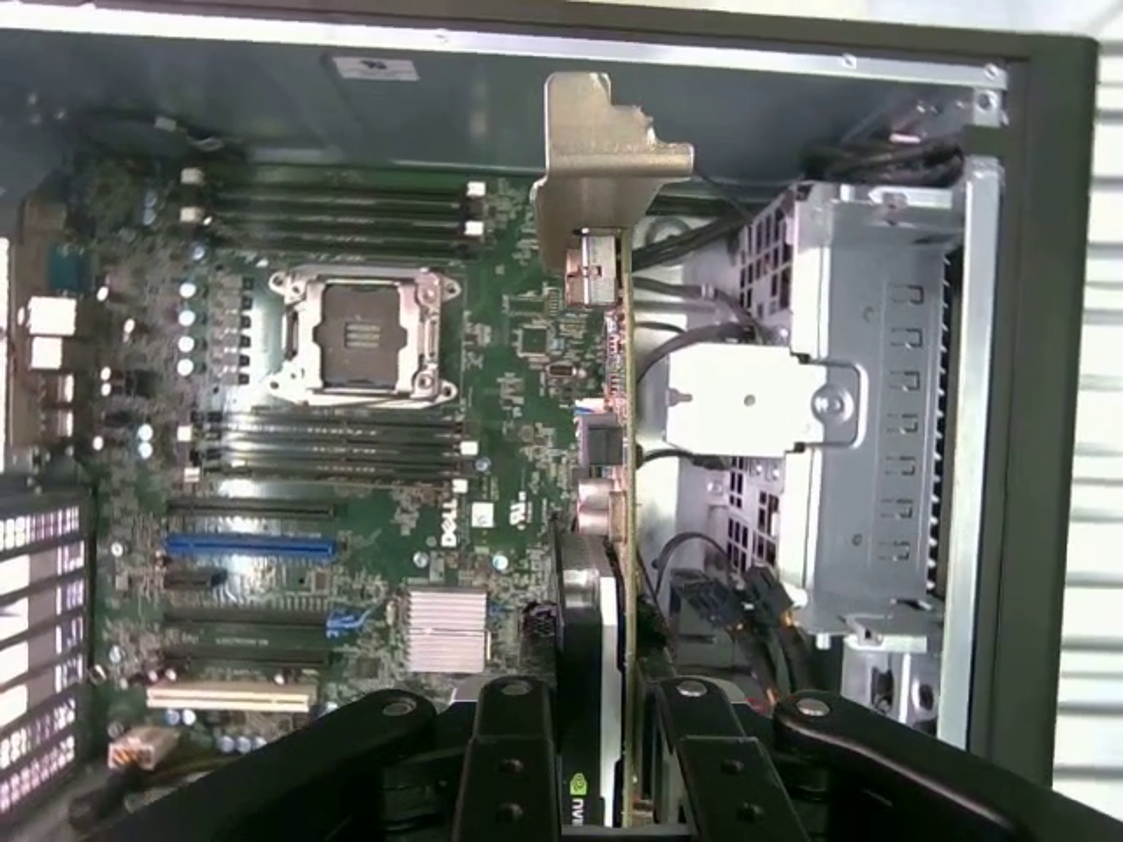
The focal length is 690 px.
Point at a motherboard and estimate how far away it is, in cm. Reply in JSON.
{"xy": [348, 363], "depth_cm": 37.2}
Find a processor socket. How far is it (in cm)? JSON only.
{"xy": [360, 328], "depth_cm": 37.2}
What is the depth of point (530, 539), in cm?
38.1
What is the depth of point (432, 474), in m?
0.376
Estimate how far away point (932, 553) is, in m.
0.312
